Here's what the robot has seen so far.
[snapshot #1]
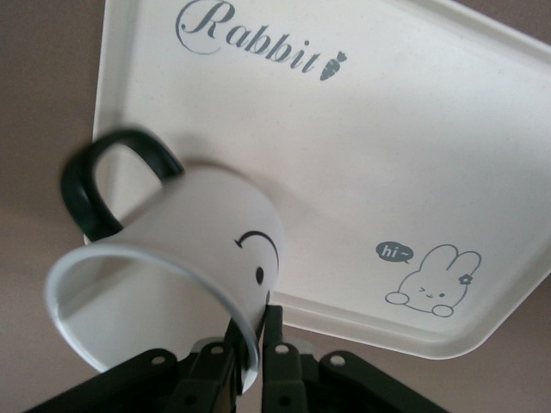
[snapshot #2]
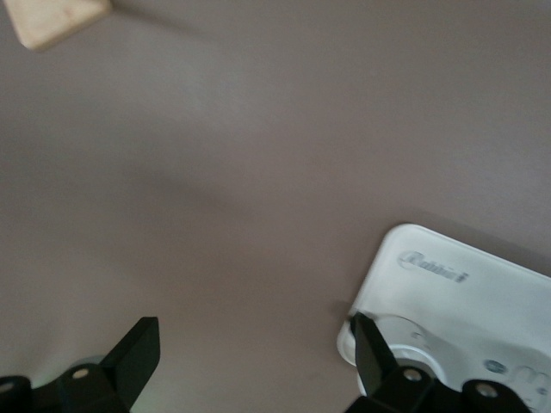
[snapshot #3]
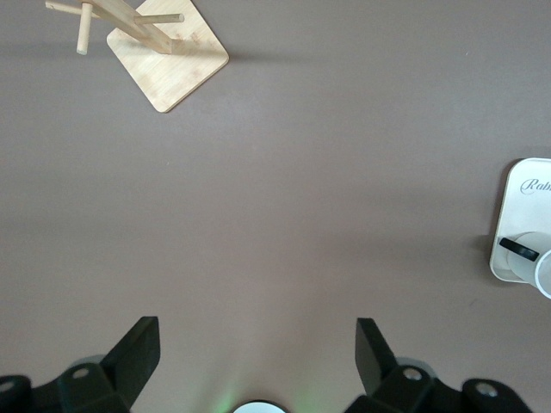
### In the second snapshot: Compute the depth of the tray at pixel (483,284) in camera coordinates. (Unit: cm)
42.9 cm

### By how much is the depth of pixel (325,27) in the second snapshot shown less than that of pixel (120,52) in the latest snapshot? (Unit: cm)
15.2 cm

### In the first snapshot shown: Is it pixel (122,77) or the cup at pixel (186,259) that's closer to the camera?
the cup at pixel (186,259)

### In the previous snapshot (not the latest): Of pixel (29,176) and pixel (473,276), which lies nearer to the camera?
pixel (473,276)

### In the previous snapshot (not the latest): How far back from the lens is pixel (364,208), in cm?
45.0 cm

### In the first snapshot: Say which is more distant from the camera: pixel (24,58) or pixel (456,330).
pixel (456,330)

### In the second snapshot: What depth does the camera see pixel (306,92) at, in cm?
44.5 cm

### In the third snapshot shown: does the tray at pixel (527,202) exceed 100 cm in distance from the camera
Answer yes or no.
no

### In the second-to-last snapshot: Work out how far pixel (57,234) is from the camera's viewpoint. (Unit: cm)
56.0 cm

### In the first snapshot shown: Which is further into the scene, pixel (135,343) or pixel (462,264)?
pixel (462,264)

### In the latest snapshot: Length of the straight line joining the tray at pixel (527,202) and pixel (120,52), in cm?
75.7 cm

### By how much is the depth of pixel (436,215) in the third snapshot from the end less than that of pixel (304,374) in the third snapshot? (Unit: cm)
45.9 cm

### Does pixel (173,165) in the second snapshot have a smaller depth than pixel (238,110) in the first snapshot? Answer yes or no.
no

